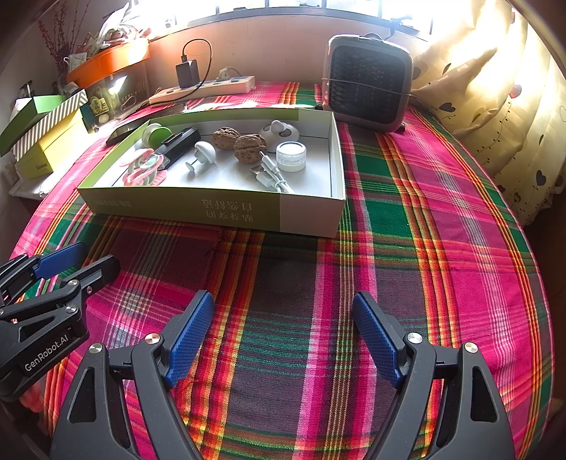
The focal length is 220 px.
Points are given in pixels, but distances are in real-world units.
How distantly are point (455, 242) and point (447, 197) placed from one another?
6.2 centimetres

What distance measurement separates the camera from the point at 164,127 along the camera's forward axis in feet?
0.672

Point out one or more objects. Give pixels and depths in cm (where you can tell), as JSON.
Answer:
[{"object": "curtain", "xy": [495, 106]}, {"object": "white cable", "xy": [272, 175]}, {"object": "grey heater", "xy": [368, 88], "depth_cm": 20.8}, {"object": "shallow green box", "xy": [219, 209], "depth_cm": 13.6}, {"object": "small clear jar", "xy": [291, 156]}]

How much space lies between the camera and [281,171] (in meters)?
0.189

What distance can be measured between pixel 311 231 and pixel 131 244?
0.140 meters

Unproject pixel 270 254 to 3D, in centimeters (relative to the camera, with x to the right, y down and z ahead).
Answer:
(-0.7, 1.1, 13.9)

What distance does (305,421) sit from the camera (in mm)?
79

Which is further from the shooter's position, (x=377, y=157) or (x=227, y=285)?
(x=377, y=157)

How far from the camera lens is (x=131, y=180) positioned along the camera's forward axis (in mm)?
164

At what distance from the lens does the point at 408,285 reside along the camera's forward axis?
0.123 m

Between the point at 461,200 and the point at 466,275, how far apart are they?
0.335ft

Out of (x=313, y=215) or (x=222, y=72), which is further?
(x=222, y=72)

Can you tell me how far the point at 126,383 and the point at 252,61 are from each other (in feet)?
2.115

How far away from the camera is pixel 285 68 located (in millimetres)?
431

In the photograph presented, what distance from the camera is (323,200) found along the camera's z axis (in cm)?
12.1

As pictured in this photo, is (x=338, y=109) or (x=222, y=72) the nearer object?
(x=338, y=109)

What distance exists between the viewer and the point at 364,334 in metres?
0.093

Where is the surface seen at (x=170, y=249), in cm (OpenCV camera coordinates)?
(-8.0, 0.8, 14.2)
